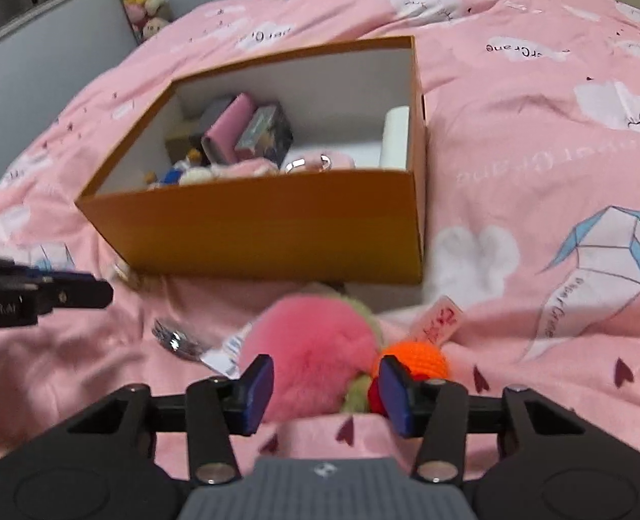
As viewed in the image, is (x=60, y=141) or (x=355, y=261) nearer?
(x=355, y=261)

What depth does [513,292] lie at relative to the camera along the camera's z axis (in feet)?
0.704

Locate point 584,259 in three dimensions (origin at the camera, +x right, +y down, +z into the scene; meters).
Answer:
(0.154, -0.002, 0.181)

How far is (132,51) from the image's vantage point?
1874mm

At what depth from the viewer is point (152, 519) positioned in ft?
0.137

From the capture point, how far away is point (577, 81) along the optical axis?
31.8 centimetres

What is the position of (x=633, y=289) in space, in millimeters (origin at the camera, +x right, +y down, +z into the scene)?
(157, 13, 140)

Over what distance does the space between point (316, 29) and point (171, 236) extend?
52.3 cm

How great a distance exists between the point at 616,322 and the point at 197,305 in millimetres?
324

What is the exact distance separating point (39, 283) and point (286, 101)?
0.340 m

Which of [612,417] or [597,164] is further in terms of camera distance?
[597,164]

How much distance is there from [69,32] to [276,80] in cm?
186.3

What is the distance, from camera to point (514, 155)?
26.5 centimetres

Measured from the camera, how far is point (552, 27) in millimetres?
630

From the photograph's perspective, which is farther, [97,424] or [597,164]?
[597,164]

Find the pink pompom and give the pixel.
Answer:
[310, 352]

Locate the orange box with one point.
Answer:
[257,231]

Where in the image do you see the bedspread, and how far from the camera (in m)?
(562,196), 0.219 m

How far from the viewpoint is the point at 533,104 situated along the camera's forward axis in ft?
1.030

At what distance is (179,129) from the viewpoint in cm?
42.1
